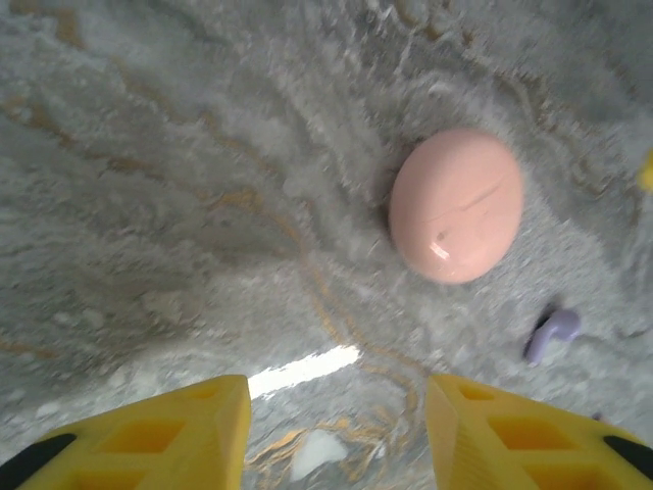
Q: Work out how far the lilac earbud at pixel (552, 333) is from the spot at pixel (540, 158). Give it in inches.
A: 3.2 inches
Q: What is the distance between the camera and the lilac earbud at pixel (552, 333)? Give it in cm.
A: 18.8 centimetres
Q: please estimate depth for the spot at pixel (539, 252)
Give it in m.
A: 0.181 metres
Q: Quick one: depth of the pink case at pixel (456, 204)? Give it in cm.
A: 11.9 centimetres
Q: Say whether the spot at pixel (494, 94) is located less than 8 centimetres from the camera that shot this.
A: no
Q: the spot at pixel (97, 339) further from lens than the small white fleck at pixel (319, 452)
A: no
